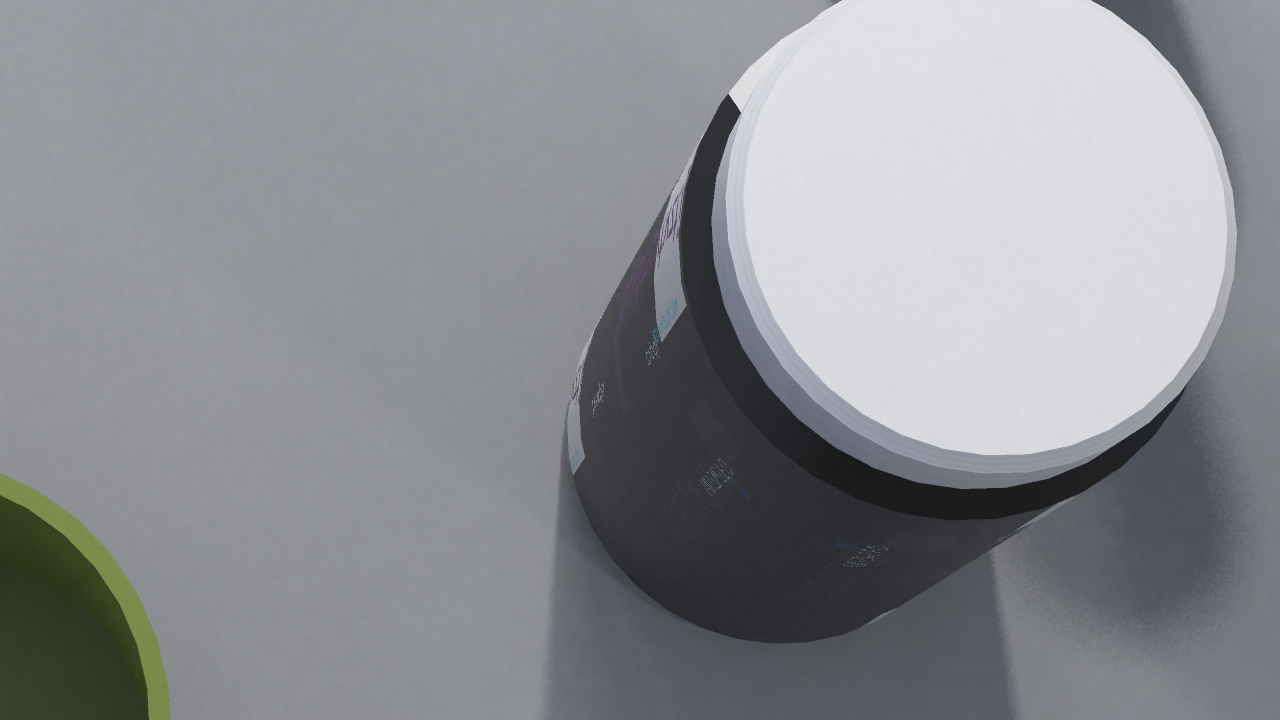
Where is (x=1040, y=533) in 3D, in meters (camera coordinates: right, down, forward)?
(0.072, 0.031, 0.542)

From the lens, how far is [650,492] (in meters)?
0.471

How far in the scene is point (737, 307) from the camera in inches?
15.38

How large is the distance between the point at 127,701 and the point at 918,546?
15.5 cm

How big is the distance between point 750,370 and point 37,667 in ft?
0.547

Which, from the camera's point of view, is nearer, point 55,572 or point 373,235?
point 55,572

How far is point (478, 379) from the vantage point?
1.749 feet

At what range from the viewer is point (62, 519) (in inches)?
17.29

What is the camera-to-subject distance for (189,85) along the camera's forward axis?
537mm

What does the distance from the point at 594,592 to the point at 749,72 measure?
0.470 feet

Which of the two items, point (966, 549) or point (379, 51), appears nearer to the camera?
point (966, 549)

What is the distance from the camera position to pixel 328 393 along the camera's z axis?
529 millimetres

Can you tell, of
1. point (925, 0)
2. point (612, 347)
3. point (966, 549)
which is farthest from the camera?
point (612, 347)

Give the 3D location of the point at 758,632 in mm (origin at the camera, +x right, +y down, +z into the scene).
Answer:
(20, 47, 514)

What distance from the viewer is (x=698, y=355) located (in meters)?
0.407

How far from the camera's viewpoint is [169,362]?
0.526 m

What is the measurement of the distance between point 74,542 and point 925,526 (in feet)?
0.412

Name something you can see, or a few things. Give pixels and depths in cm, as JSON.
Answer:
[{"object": "jar", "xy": [900, 310], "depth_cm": 38.6}]
